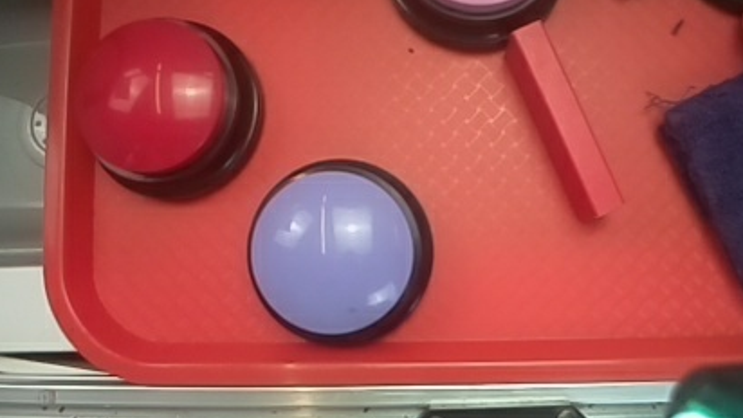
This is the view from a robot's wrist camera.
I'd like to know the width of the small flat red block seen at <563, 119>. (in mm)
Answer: 21mm
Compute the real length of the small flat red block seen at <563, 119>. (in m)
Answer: 0.090m
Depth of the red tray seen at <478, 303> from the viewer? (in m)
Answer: 0.287m
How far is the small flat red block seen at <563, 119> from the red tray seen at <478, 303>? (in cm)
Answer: 9.4cm
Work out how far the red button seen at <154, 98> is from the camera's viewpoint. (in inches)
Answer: 10.1in
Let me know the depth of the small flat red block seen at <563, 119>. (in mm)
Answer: 260mm
